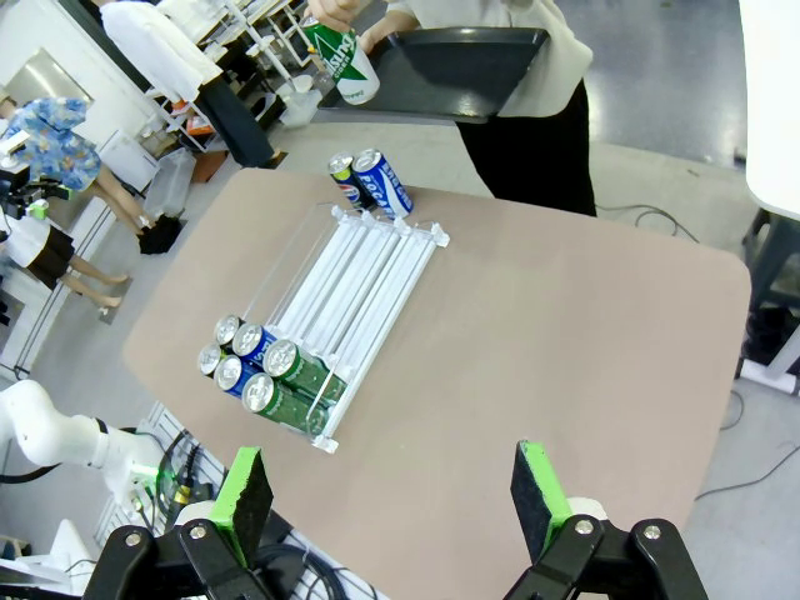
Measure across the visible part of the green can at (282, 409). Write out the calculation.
Real size ≈ 4.5 cm
Edge pixels: (276, 422), (291, 391)
Size in the image = √((291 − 276)² + (422 − 391)²) = 34 px
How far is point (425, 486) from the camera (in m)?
0.554
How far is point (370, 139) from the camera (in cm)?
246.1
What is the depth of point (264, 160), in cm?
267.5
